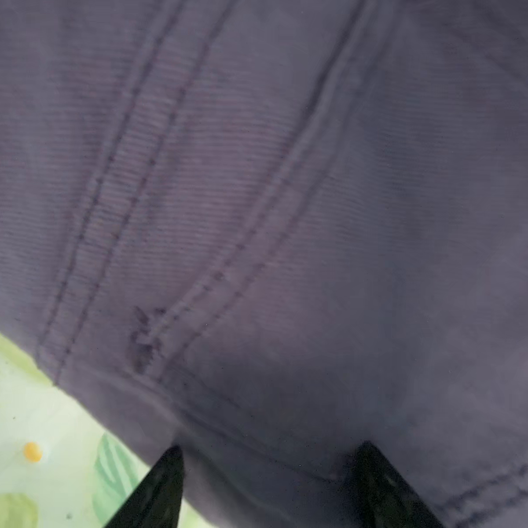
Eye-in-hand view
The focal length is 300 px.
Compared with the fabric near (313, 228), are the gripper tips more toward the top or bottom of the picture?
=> bottom
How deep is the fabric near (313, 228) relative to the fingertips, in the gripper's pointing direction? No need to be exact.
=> 0.02 m
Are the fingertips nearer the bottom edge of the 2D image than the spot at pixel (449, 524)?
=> no
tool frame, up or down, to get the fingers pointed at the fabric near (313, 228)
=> up
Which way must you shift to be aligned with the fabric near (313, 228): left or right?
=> right
